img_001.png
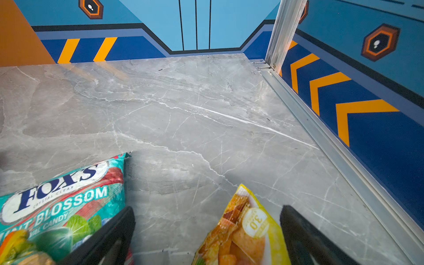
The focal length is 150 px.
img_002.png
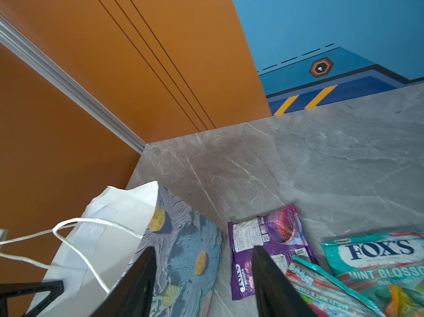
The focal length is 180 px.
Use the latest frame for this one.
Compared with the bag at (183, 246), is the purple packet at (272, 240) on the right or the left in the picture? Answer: right
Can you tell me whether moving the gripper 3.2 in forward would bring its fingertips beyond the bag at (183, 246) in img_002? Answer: no
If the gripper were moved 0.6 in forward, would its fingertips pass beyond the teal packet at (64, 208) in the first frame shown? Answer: no
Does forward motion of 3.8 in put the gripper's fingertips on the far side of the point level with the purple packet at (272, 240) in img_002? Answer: no
